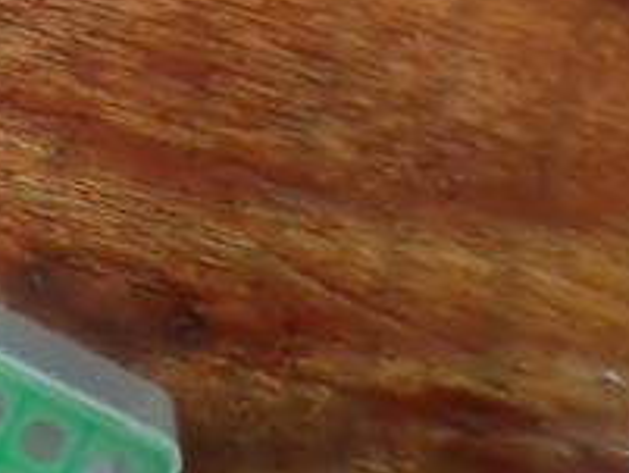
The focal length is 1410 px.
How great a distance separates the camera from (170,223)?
47.8 centimetres

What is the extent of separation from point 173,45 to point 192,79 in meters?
0.013

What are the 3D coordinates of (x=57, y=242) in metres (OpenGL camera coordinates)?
(-0.087, -0.002, -0.475)

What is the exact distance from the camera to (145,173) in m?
0.477

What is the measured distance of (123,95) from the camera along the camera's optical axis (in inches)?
18.75

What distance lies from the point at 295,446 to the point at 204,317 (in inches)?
2.09

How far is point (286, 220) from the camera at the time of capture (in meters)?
0.481

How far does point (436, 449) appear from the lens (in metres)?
0.485

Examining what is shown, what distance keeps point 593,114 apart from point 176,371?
16.4 centimetres

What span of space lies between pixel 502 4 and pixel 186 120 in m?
0.113

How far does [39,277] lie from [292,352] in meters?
0.090

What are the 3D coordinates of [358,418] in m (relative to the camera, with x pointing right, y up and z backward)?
(0.014, -0.061, -0.483)

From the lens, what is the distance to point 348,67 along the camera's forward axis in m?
0.481

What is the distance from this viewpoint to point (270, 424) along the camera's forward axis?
1.578ft

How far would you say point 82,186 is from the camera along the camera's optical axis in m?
0.476

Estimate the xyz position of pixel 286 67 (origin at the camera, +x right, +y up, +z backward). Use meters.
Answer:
(-0.010, 0.057, -0.480)

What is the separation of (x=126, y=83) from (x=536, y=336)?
162 millimetres

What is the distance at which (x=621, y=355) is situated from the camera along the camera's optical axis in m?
0.488
